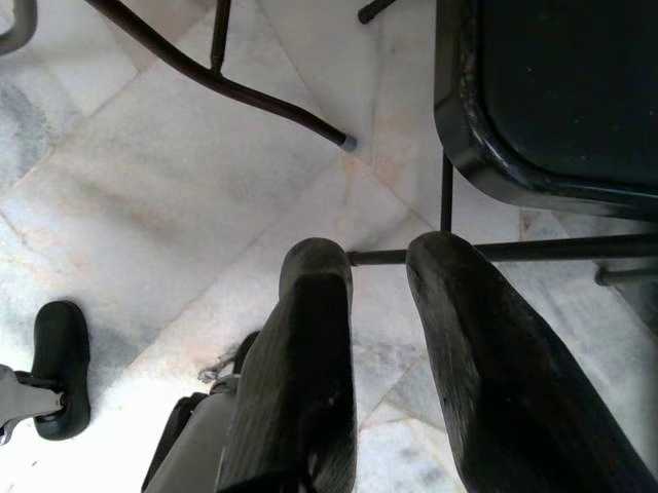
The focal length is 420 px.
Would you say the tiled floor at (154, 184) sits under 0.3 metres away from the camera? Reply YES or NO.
NO

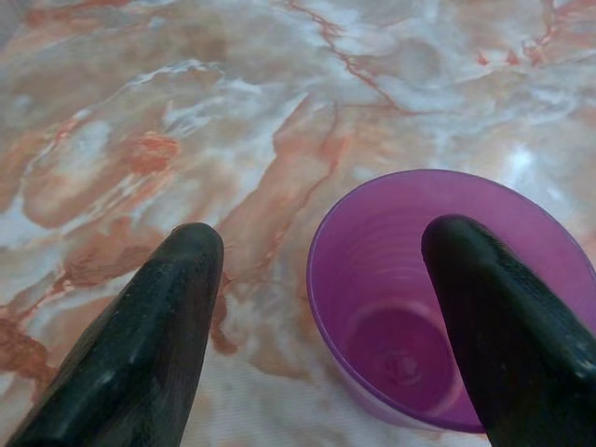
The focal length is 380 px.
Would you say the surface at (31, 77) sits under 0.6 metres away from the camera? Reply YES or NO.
YES

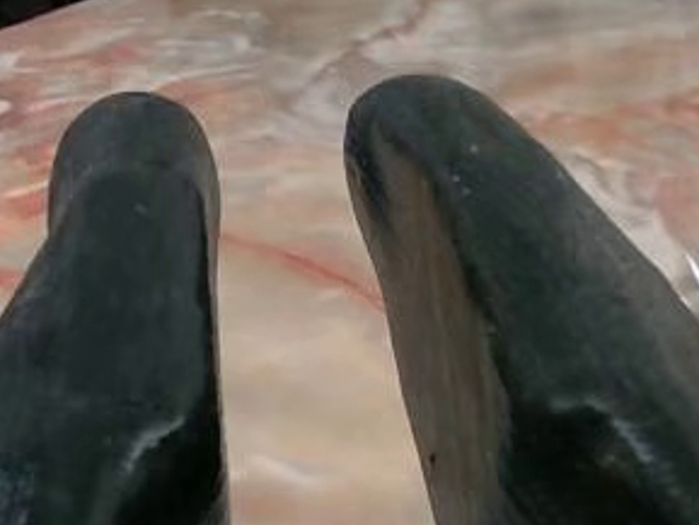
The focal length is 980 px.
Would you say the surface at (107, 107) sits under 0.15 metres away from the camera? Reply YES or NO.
YES

